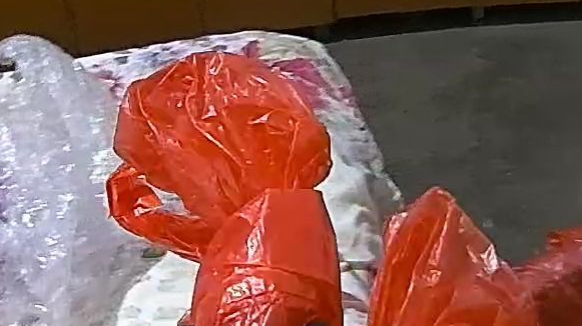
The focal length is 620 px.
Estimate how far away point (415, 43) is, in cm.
169.2
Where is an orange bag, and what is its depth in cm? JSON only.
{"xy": [213, 132], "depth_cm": 14.0}
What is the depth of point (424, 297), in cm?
12.8
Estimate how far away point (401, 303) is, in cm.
12.8
